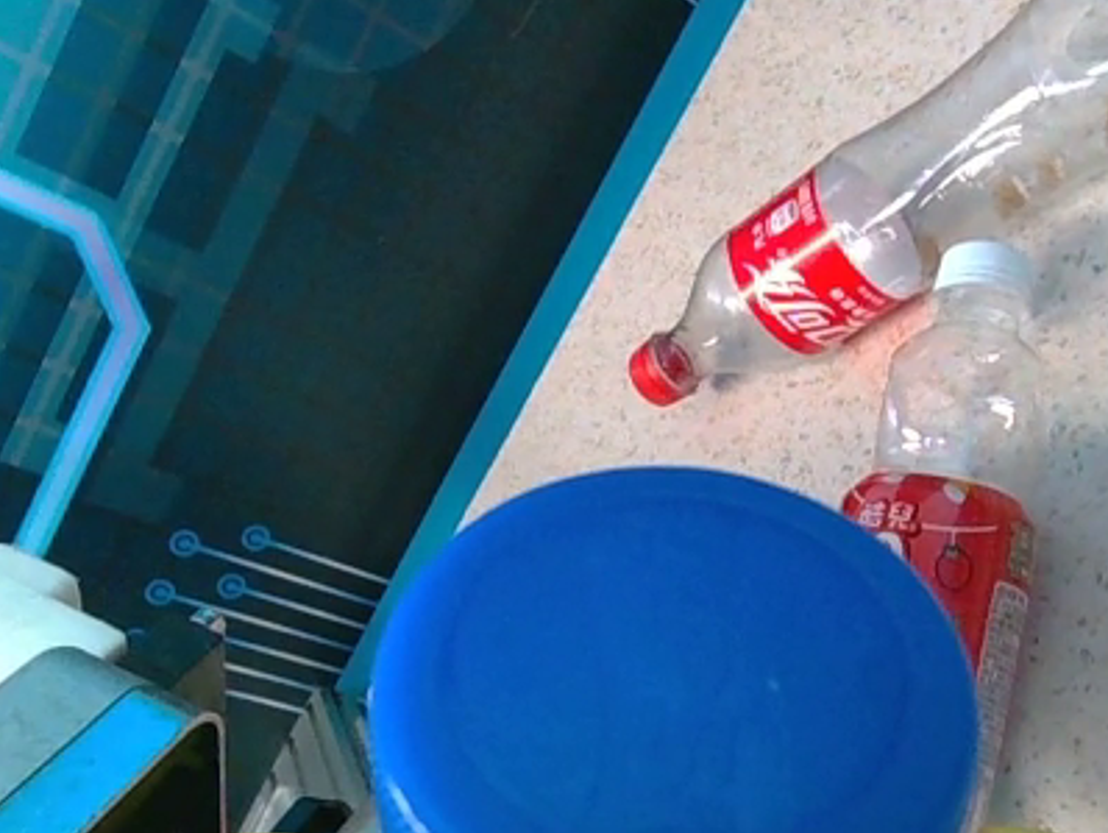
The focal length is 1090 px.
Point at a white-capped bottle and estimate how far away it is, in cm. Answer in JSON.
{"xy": [956, 508], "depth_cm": 31.0}
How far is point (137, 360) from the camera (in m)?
0.63
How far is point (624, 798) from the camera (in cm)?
6.4
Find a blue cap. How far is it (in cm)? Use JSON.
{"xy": [675, 770], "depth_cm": 6.5}
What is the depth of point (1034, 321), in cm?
37.6
